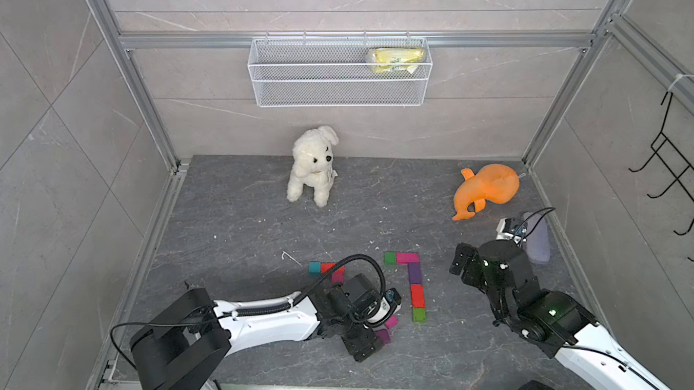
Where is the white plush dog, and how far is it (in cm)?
(313, 159), 98.7 cm
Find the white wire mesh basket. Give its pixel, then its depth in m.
(283, 63), 0.938 m
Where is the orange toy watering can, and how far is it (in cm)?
(495, 183), 108.2 cm
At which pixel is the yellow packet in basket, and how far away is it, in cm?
(387, 59), 86.8 cm
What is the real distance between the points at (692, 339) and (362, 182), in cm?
81.6
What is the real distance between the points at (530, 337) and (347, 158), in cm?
81.7
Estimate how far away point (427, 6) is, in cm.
88.8
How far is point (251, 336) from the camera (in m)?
0.50
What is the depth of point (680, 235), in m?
0.72
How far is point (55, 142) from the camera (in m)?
0.76
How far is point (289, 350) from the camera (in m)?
0.85
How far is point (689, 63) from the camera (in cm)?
72.5
